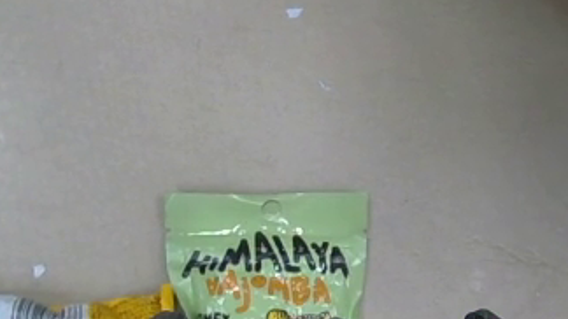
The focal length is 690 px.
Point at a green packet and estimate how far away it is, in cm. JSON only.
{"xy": [265, 267], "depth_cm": 30.3}
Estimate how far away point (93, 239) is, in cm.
30.7
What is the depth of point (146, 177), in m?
0.311
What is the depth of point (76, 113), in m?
0.309
